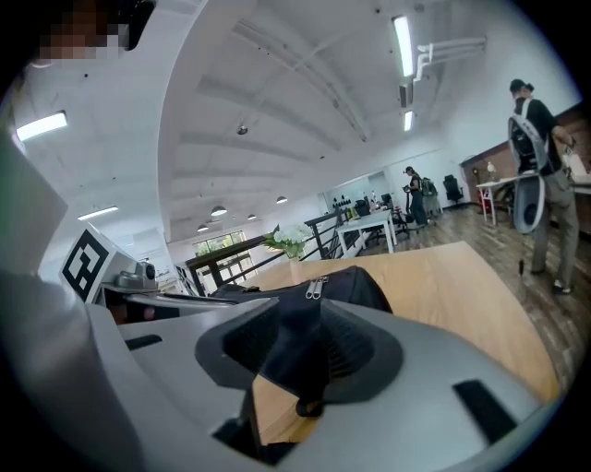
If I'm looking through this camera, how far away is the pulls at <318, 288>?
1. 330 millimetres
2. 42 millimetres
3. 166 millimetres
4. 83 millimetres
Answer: 3.
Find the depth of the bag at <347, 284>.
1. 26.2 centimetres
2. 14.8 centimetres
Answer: 2.
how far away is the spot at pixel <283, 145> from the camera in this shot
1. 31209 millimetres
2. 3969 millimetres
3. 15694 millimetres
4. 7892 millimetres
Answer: 2.
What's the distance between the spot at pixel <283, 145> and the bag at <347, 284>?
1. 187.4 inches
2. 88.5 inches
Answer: 1.
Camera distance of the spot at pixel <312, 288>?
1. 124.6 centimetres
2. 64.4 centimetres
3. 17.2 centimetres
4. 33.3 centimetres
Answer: 3.
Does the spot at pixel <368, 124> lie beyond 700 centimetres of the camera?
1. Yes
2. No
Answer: 2.
